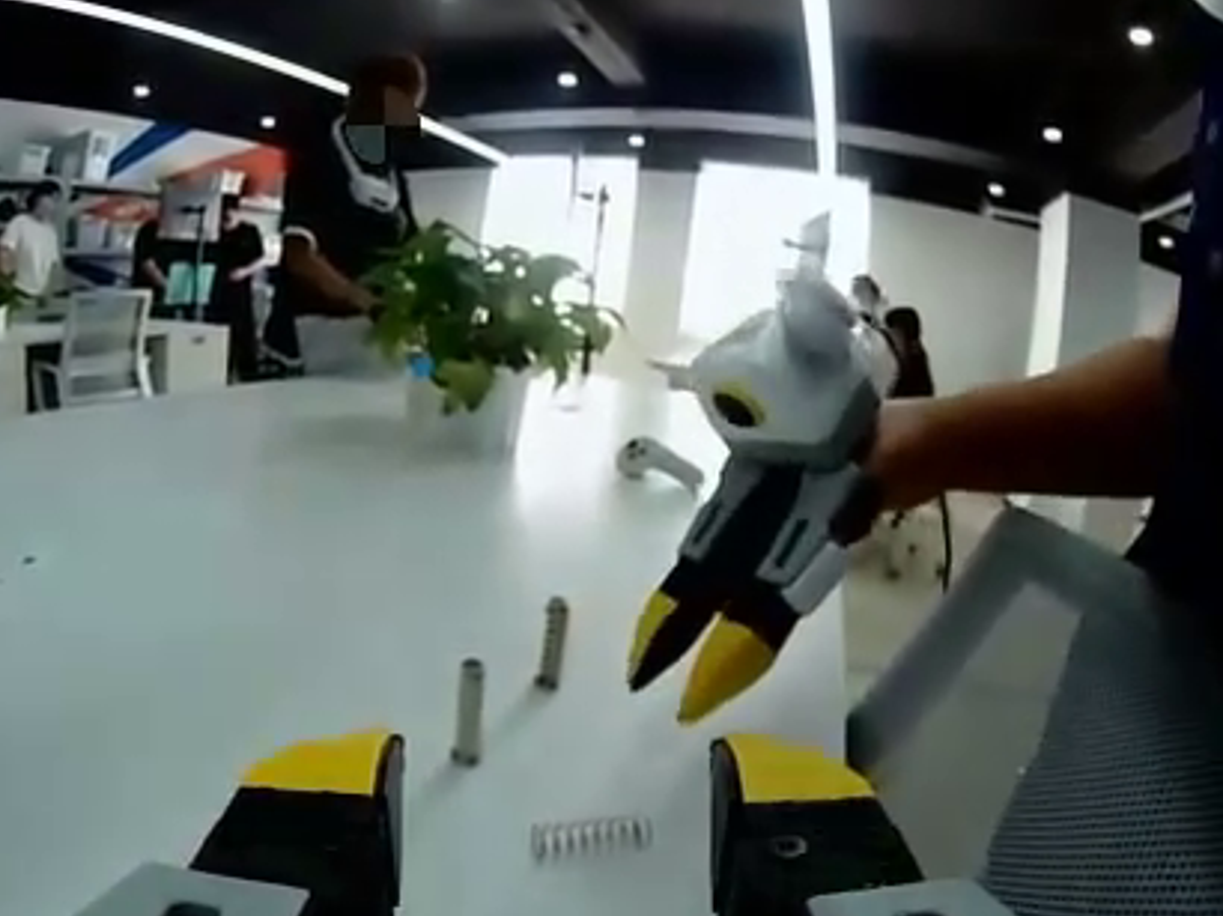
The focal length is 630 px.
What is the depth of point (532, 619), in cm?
45.1
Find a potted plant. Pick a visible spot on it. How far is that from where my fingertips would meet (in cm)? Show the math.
Where the fingertips would meet: at (594, 742), depth ≈ 11.6 cm
Potted plant: at (475, 311), depth ≈ 84.6 cm
Forward = object depth - fingertip depth = 84.6 - 11.6 = 73.0 cm
Right of the fingertips ≈ -14.2 cm
Down from the fingertips ≈ -24.3 cm
Total distance = √(forward² + right² + down²) = √(73.0² + (-14.2)² + (-24.3)²) = 78.2 cm
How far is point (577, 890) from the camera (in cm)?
21.1
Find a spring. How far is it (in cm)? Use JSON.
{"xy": [601, 833], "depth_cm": 24.5}
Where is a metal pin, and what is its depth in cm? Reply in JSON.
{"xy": [469, 669], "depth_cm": 27.3}
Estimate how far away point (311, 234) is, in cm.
133.3
